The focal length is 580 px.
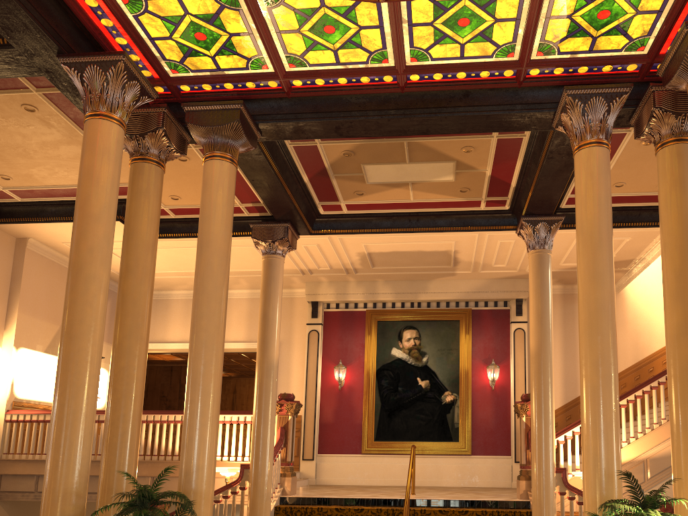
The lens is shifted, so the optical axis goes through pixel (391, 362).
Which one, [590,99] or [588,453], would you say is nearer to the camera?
[588,453]

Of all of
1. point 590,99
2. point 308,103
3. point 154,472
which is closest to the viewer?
point 590,99

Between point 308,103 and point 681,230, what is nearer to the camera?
point 681,230

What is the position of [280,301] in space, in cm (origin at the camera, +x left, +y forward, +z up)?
(177, 939, 98)

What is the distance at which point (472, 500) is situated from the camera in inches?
377

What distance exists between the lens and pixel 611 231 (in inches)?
227

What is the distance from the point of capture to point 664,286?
5.75m

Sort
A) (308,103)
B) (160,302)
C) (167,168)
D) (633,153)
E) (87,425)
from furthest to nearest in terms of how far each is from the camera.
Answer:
(160,302) > (167,168) > (633,153) > (308,103) > (87,425)

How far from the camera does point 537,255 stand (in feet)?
29.6

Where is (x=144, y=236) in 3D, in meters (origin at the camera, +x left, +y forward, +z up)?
(2.62, 6.19, 1.33)

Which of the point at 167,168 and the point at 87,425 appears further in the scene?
the point at 167,168

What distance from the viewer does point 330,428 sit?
13826mm

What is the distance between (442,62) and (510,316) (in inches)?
335

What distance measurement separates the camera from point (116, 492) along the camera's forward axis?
5757mm

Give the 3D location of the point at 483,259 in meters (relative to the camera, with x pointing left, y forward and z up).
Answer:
(-1.93, 12.27, 2.15)

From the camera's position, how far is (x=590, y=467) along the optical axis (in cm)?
544

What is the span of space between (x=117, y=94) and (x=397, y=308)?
910cm

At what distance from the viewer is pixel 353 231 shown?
9.80 meters

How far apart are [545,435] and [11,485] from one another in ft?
30.9

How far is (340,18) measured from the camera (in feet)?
17.5

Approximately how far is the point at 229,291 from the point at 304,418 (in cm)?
387

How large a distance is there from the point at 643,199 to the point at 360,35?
5557 mm

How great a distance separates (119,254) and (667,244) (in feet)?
34.9
